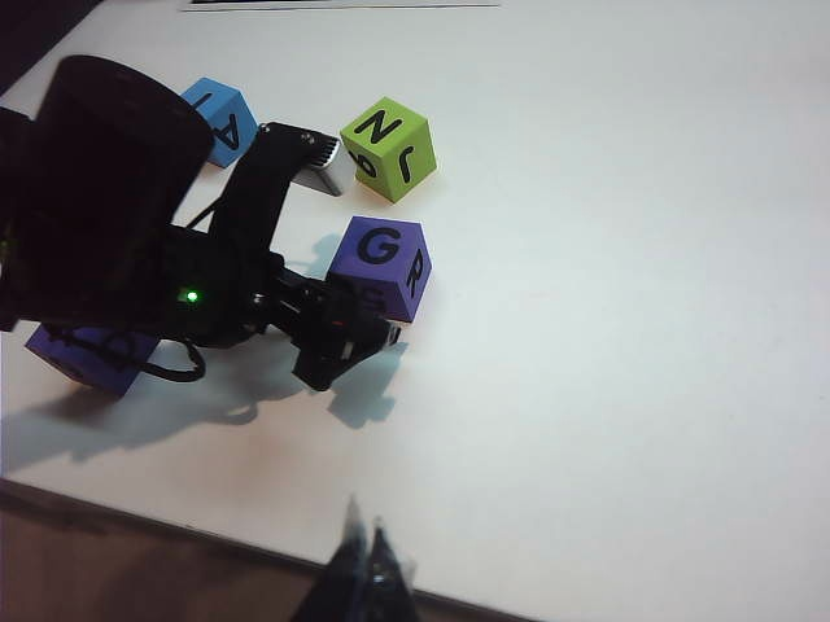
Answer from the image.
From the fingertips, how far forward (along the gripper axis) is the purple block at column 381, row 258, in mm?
286 millimeters.
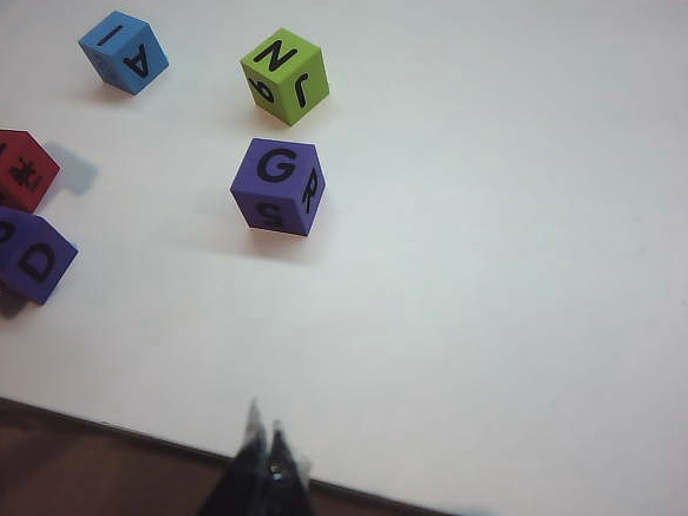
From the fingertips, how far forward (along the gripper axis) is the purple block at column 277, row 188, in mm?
278 millimeters.
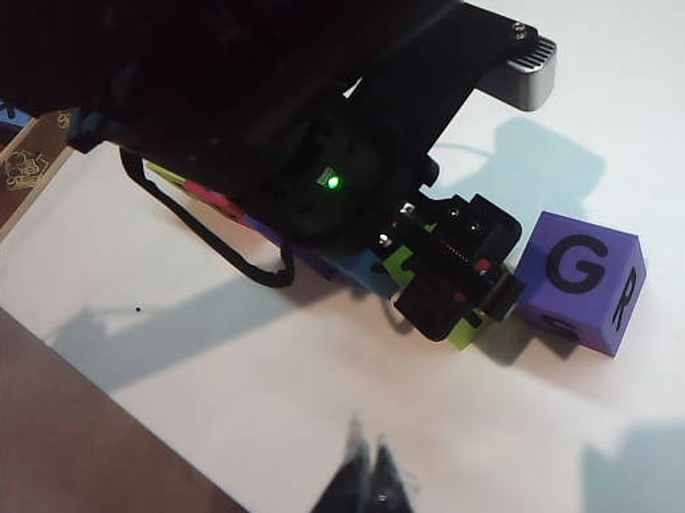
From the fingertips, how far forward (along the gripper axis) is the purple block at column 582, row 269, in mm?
176 millimeters.
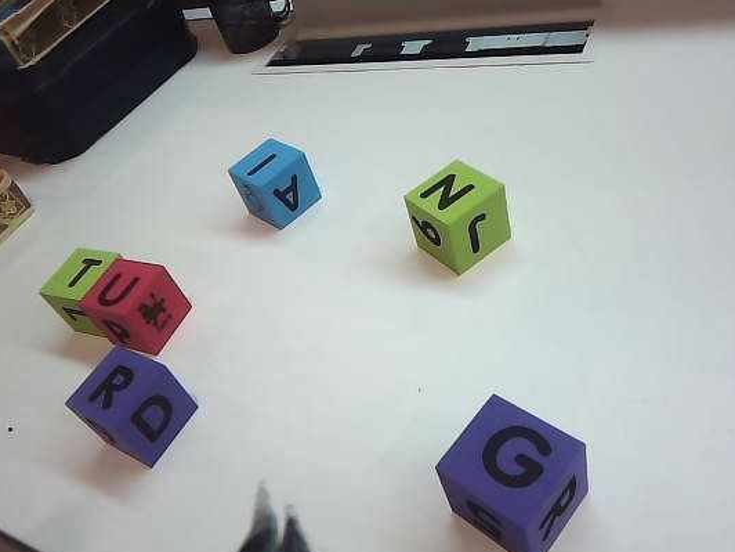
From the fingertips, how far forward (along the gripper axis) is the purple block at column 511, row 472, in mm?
145 millimeters.
